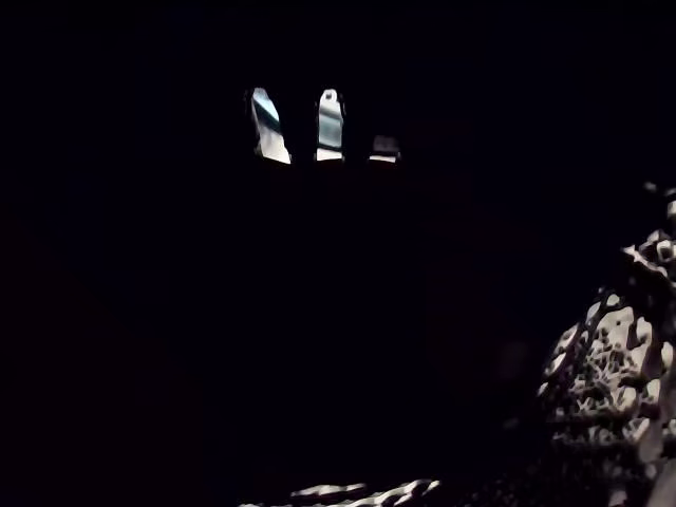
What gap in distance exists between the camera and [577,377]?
3.8 centimetres
